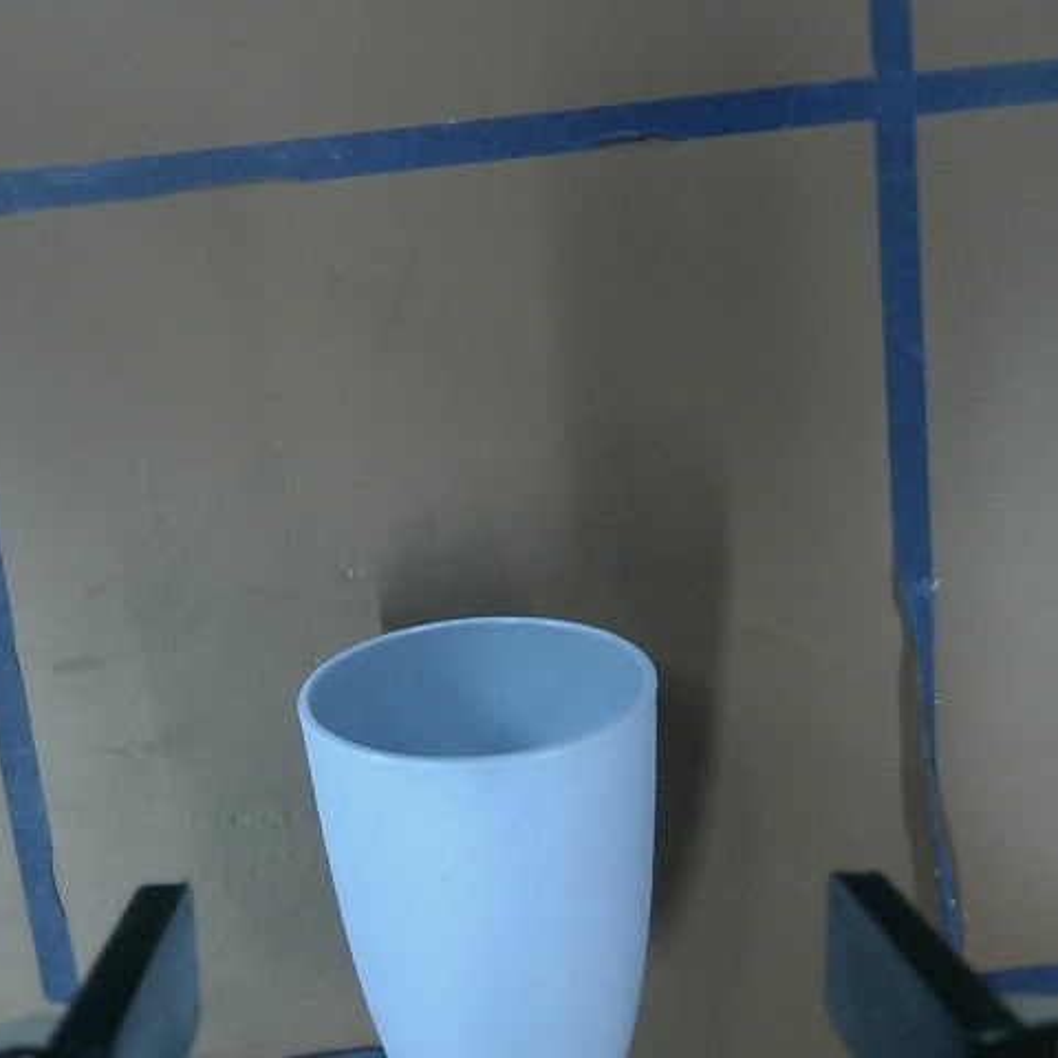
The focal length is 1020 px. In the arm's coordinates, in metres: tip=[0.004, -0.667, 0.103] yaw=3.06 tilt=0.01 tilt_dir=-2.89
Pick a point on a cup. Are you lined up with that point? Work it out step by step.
Cup: pixel (459, 787)
Spot straight below the gripper: (490, 817)
Offset right in the image ≈ -0.006 m
Offset up in the image ≈ 0.007 m
Image right, in the arm's axes = (cos(yaw), sin(yaw)) = (cos(3.06), sin(3.06)) = (-0.997, 0.082)
Image up, in the arm's axes = (-sin(yaw), cos(yaw)) = (-0.082, -0.997)
Move = offset right × image right + offset up × image up = -0.006 × (-0.997, 0.082) + 0.007 × (-0.082, -0.997) = (0.005, -0.007) m
New position = tip + move = (0.004, -0.667) + (0.005, -0.007) = (0.009, -0.674) m
Length of the move = √(0.005² + (-0.007)²) = 0.009 m
Lined up (within 0.02 m)? 0.009 < 0.02, so yes
